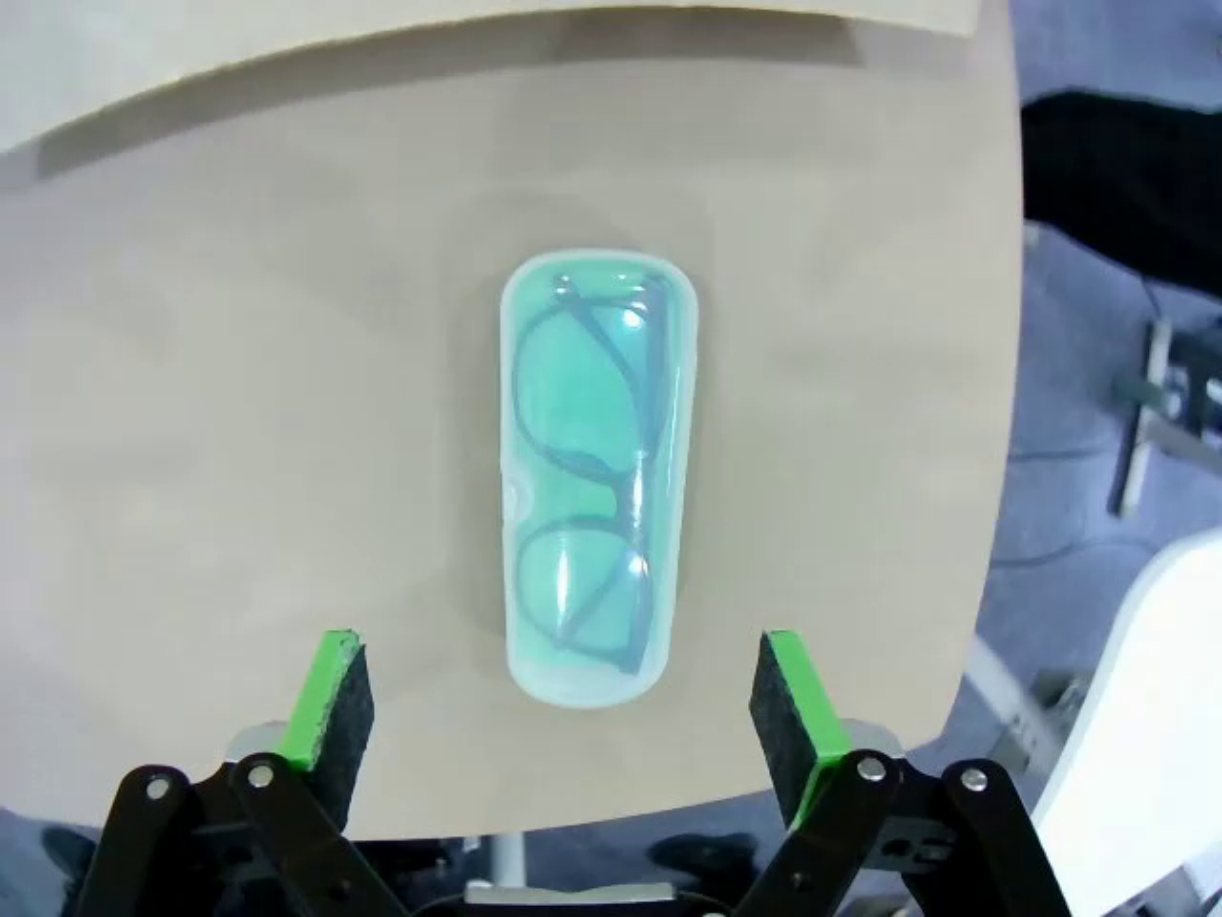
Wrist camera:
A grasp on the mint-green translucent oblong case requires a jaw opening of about 59 mm.
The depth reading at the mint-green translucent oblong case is 205 mm.
